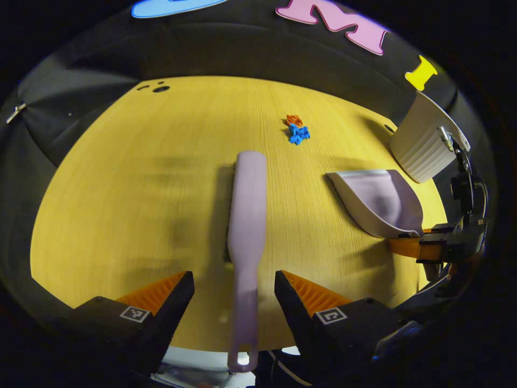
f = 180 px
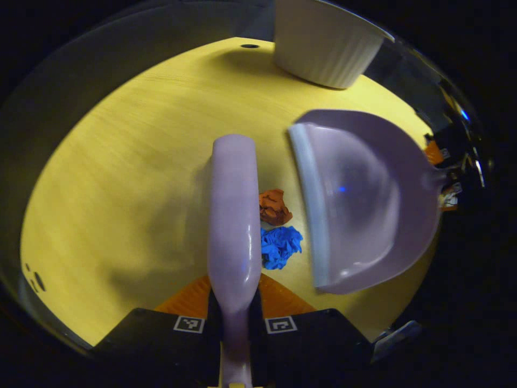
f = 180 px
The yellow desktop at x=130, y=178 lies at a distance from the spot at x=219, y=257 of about 135 mm.
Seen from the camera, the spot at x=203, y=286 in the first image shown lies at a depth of 154 mm.
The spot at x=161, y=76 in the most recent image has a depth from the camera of 179 mm.
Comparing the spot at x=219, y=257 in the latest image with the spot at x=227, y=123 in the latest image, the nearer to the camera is the spot at x=219, y=257 in the latest image.
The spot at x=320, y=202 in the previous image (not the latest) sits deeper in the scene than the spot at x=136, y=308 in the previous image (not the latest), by 193 mm.
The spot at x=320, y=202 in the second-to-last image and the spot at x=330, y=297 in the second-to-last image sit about 175 mm from each other.
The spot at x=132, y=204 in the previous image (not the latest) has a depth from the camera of 184 mm.
